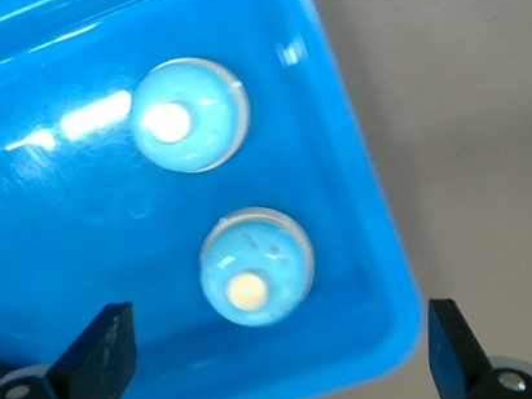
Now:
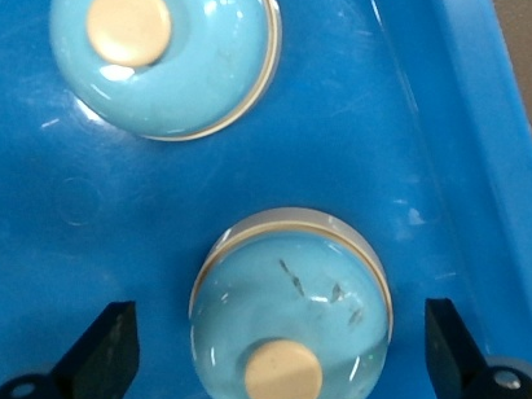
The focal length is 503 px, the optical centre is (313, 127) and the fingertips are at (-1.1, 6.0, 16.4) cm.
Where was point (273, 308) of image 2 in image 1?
[242, 258]
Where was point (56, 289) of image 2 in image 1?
[126, 252]
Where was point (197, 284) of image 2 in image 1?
[204, 246]
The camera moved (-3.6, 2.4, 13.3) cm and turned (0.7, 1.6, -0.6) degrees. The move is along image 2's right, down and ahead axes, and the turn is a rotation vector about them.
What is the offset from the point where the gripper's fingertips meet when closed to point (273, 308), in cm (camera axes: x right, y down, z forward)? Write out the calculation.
Match in image 1: (242, 258)
Lens distortion: small
With the camera's turn undone = (242, 258) rotated by (-0.7, -1.6, 0.6) degrees = (226, 264)
Parallax in x = 226 - 273 = -47 px
Pixels from centre = 226 - 313 = -87 px
Depth = (focal length * move right - pixels from centre * move ahead) / parallax = (503 * (-3.6) - (-87) * 13.3) / (-47) = (-1810.8 - (-1157.1)) / (-47) = -653.7 / (-47) = 13.9 cm
Right of the camera = (x - centre x) * depth / focal length = (273 - 313) * 13.9 / 503 = -1.1 cm
Down from the camera = (y - centre y) * depth / focal length = (308 - 127) * 13.9 / 503 = 5.0 cm
From the fingertips = (right, down, depth) - fingertips = (-1.1, 5.0, 13.9) - (-1.1, 6.0, 16.4) = (0.0, -1.0, -2.5) cm
Would the fingertips close on that exact spot? maybe
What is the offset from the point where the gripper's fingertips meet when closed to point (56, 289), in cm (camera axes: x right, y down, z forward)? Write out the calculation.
Match in image 1: (126, 252)
Lens distortion: small
With the camera's turn undone = (126, 252) rotated by (-0.7, -1.6, 0.6) degrees = (108, 258)
Parallax in x = 108 - 56 = 52 px
Pixels from centre = 108 - 313 = -205 px
Depth = (focal length * move right - pixels from centre * move ahead) / parallax = (503 * (-3.6) - (-205) * 13.3) / 52 = (-1810.8 - (-2726.5)) / 52 = 915.7 / 52 = 17.6 cm
Right of the camera ≈ -9.1 cm
Down from the camera ≈ 5.8 cm
From the fingertips = (right, down, depth) - fingertips = (-9.1, 5.8, 17.6) - (-1.1, 6.0, 16.4) = (-8.0, -0.2, 1.2) cm
Would the fingertips close on that exact spot? no
